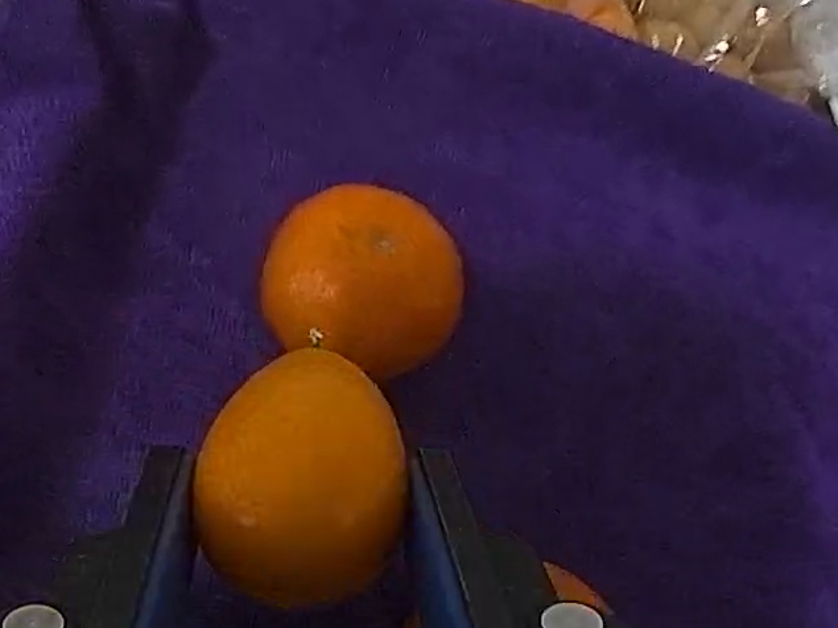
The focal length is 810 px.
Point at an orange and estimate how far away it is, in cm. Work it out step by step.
Position in the image: (300, 470)
Opposite edges: (208, 431), (400, 531)
Size in pixels = √((400 - 208)² + (531 - 431)²) = 216 px
Actual size ≈ 3.1 cm
Depth = focal length × actual size / size in pixels = 810 × 3.1 / 216 = 11.6 cm
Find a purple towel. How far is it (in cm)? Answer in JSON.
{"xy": [725, 309], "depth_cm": 19.9}
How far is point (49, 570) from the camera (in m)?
0.128
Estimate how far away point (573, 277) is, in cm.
19.3
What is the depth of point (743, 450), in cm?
17.4
